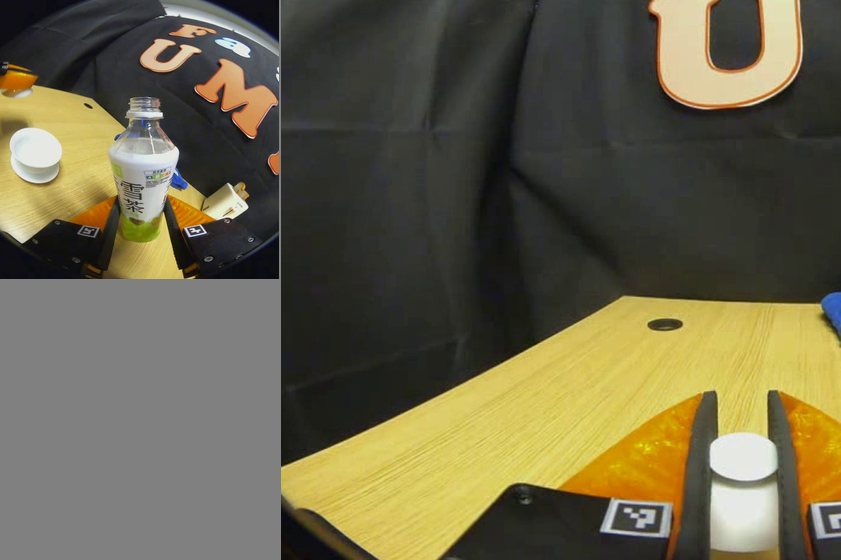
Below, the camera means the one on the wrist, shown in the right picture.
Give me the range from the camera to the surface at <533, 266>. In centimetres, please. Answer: 90.2 centimetres or so.
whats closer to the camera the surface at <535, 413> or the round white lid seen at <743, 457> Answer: The round white lid seen at <743, 457>, I think.
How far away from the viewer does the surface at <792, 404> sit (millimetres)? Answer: Depth: 120 millimetres.
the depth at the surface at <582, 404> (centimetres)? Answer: Its depth is about 40.1 centimetres.
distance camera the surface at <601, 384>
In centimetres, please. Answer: About 44.4 centimetres.
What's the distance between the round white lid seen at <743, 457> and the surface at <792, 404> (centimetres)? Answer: Roughly 3.8 centimetres.
